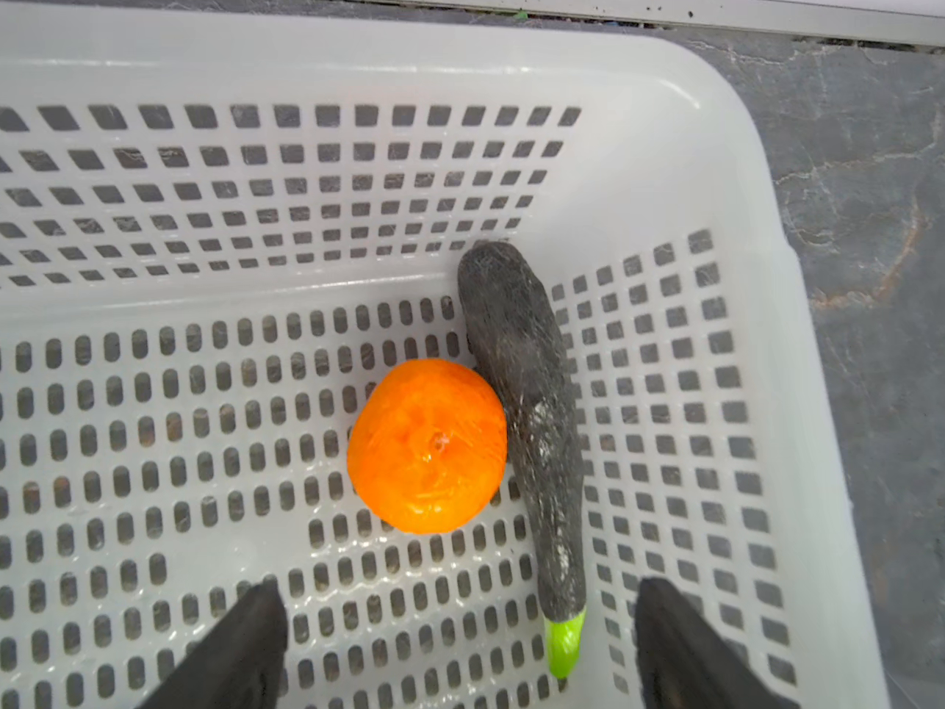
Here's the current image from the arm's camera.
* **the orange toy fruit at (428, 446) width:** 5.6 cm
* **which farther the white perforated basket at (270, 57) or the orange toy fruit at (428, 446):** the orange toy fruit
